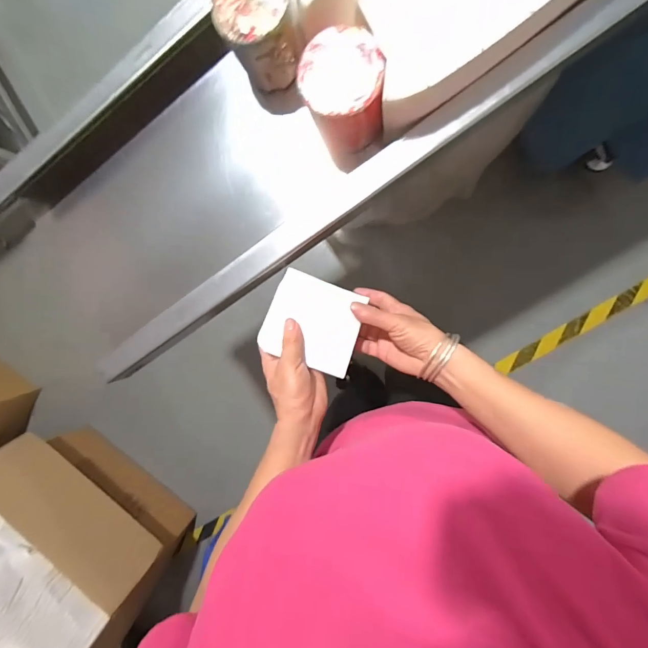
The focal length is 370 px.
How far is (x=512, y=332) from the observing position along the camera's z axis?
1.565 meters

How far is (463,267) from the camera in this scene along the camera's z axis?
1490mm

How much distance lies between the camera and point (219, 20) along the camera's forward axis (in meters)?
0.364

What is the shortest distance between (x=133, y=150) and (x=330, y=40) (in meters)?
0.316

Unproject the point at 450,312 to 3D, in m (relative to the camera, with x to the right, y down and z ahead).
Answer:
(0.527, -0.048, 1.572)

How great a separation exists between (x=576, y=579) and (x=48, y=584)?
4.352ft

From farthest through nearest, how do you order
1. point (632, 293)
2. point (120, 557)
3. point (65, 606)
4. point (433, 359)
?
1. point (120, 557)
2. point (632, 293)
3. point (65, 606)
4. point (433, 359)

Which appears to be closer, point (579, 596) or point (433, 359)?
point (579, 596)

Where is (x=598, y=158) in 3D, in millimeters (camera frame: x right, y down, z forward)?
(822, -500, 1138)

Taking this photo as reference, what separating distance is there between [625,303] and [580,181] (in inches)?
16.53

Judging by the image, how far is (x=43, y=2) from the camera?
4.672ft

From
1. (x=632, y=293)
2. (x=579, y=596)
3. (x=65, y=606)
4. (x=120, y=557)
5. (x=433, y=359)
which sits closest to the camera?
(x=579, y=596)

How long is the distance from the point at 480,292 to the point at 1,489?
1840 mm

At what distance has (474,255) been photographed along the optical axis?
1459 millimetres

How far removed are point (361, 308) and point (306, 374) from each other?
0.324 feet

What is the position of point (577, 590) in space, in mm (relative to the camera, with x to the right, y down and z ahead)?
(109, 115, 163)

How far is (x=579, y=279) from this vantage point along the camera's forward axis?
1.417 meters

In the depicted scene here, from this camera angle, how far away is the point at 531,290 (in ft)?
4.847

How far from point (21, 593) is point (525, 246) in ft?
6.261

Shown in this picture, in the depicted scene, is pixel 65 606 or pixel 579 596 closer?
pixel 579 596

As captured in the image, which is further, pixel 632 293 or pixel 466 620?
pixel 632 293

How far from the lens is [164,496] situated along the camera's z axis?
4.738ft

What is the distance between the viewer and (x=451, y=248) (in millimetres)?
1457
